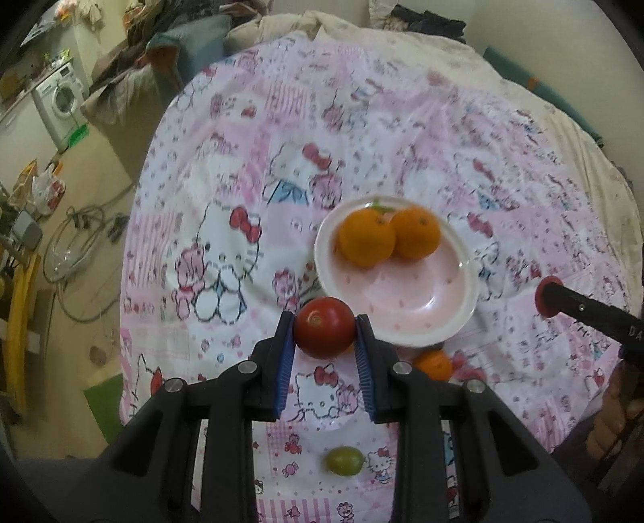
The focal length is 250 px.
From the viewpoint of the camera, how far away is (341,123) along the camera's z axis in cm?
40.5

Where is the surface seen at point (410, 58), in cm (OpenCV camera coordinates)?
(34.8, -80.3, 71.1)

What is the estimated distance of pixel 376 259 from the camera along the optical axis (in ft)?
0.84

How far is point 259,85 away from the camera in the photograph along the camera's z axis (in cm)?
38.8

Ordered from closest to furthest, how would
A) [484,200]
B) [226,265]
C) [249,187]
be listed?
1. [226,265]
2. [249,187]
3. [484,200]

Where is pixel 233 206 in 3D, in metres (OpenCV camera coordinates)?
(-0.103, -0.059, 0.267)

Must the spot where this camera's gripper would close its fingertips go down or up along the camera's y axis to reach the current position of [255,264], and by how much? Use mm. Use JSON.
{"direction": "up", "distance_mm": 28}

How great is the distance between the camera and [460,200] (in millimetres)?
337

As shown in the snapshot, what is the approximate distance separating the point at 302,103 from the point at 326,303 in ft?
1.45

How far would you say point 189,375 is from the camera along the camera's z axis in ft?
0.60

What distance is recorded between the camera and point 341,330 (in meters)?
0.11

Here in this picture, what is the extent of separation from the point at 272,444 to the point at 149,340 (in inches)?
6.72

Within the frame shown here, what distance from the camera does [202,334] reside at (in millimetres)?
201

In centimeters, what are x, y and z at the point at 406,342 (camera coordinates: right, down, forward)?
(7.6, 7.7, 20.9)

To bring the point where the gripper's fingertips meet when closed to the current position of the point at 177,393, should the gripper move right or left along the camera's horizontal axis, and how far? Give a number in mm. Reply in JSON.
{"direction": "left", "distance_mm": 46}

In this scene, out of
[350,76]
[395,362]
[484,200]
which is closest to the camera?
[395,362]

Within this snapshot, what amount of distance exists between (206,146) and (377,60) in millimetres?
588

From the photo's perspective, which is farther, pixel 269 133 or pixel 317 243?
pixel 269 133

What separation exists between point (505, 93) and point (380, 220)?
3.424 ft

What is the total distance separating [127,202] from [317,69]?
100.2 centimetres

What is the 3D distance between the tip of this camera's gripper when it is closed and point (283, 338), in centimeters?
3.7

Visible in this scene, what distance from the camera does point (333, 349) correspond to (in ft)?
0.35

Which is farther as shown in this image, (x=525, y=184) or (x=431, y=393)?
(x=525, y=184)

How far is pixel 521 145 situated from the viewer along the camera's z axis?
47.1 cm

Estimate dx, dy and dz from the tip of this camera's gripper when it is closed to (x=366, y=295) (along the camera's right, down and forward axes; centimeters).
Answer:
(4.5, 0.5, 12.8)

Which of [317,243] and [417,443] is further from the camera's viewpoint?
[317,243]

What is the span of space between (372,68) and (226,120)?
0.46m
